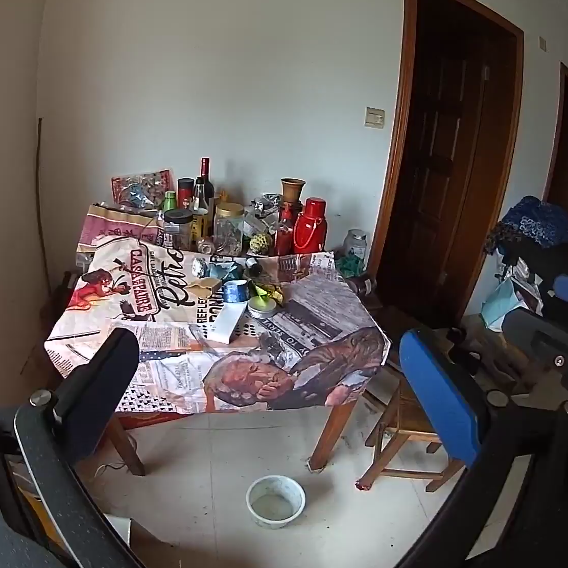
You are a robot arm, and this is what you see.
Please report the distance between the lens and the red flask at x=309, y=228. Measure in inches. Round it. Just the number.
39
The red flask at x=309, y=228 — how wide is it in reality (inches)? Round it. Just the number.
4
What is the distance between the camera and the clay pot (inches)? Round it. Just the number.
41
